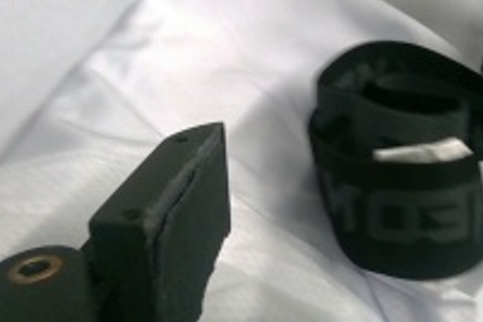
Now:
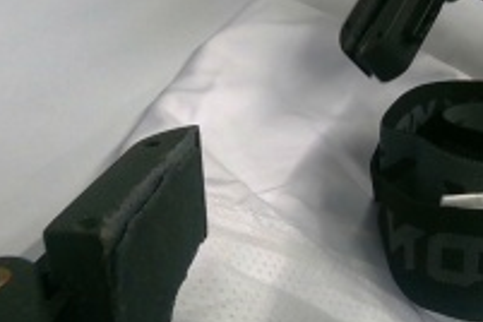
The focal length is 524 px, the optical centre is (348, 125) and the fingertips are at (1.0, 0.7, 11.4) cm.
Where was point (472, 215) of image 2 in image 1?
[410, 169]
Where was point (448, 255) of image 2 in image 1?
[388, 213]
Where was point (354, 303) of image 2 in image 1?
[289, 269]
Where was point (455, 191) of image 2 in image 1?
[391, 144]
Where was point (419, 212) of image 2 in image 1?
[356, 170]
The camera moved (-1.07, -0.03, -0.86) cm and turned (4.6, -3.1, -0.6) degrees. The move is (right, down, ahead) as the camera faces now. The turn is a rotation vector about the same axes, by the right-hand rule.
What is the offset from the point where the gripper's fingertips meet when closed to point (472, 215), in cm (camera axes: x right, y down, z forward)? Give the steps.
In image 1: (410, 169)
Lens distortion: small
With the camera's turn undone = (410, 169) rotated by (-4.6, 3.1, 0.6) degrees = (439, 213)
Shift in x = 439 − 472 = -33 px
Pixels from centre = 439 − 348 = 91 px
Depth = (focal length × move right − pixels from centre × move ahead) ÷ shift = (524 × (-1.07) − 91 × (-0.86)) ÷ (-33) = (-560.68 − (-78.26)) ÷ (-33) = -482.42 ÷ (-33) = 14.6 cm
Right of the camera = (x − centre x) × depth ÷ focal length = (472 − 348) × 14.6 ÷ 524 = 3.5 cm
Down from the camera = (y − centre y) × depth ÷ focal length = (215 − 125) × 14.6 ÷ 524 = 2.5 cm
Offset = (right, down, depth) − fingertips = (3.5, 2.5, 14.6) − (1.0, 0.7, 11.4) = (2.5, 1.8, 3.2) cm
Would closing now pinch that exact spot? no
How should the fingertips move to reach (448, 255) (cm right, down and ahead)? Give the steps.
In image 1: (388, 213)
Lens distortion: small
With the camera's turn undone = (388, 213) rotated by (-4.6, 3.1, 0.6) degrees = (416, 258)
Shift in x = 416 − 448 = -32 px
Pixels from centre = 416 − 348 = 68 px
Depth = (focal length × move right − pixels from centre × move ahead) ÷ shift = (524 × (-1.07) − 68 × (-0.86)) ÷ (-32) = (-560.68 − (-58.48)) ÷ (-32) = -502.2 ÷ (-32) = 15.7 cm
Right of the camera = (x − centre x) × depth ÷ focal length = (448 − 348) × 15.7 ÷ 524 = 3.0 cm
Down from the camera = (y − centre y) × depth ÷ focal length = (255 − 125) × 15.7 ÷ 524 = 3.9 cm
Offset = (right, down, depth) − fingertips = (3.0, 3.9, 15.7) − (1.0, 0.7, 11.4) = (2.0, 3.2, 4.3) cm
Would closing now pinch that exact spot? no
